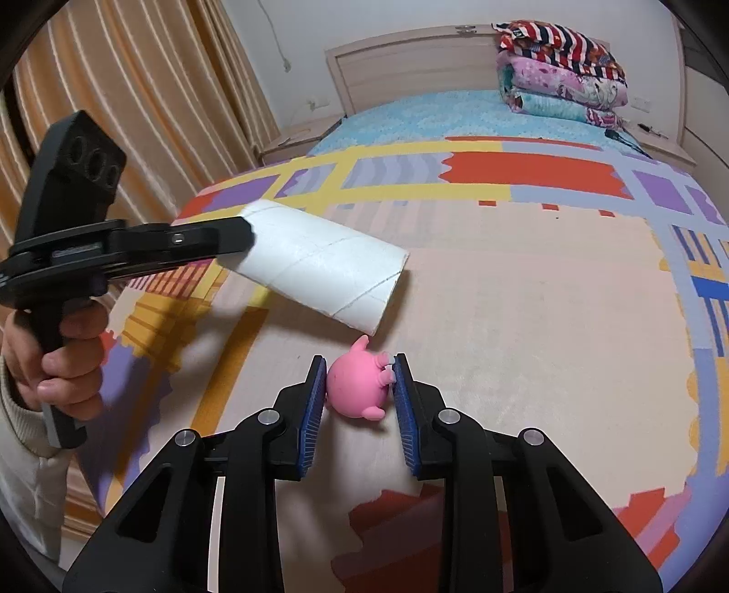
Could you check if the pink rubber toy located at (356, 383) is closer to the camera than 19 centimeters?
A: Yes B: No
A
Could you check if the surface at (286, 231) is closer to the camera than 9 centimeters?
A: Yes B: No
B
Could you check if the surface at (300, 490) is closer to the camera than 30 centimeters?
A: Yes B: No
A
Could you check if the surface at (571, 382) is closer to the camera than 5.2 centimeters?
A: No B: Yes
A
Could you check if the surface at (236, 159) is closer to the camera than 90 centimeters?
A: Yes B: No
B
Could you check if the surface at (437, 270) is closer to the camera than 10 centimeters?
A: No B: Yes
A
